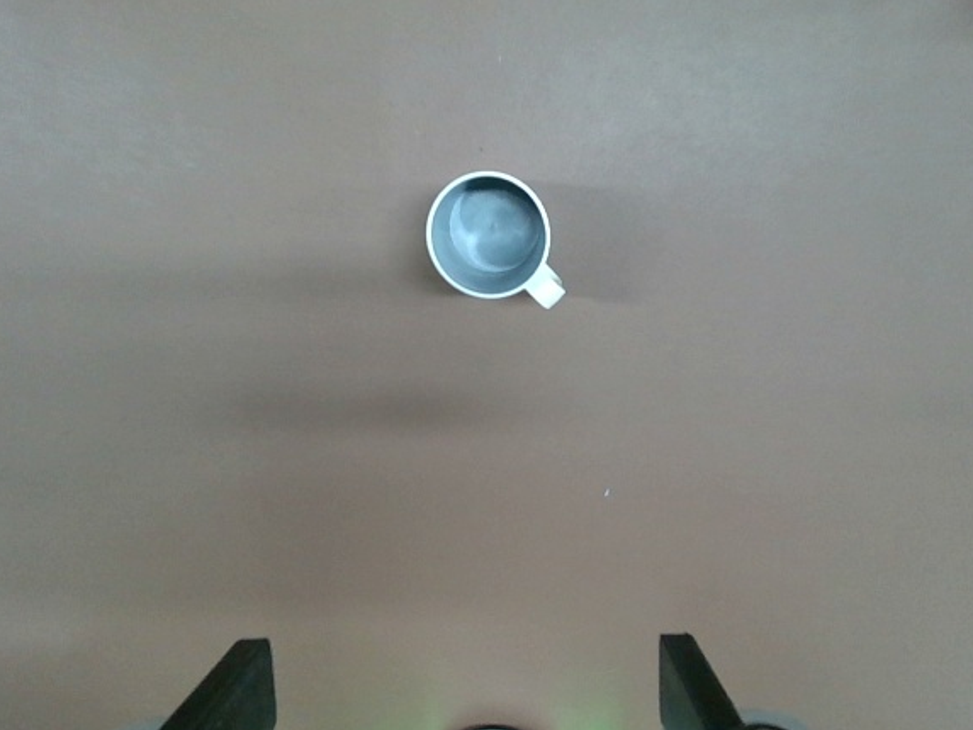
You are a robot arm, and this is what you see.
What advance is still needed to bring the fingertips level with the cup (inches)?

15.2

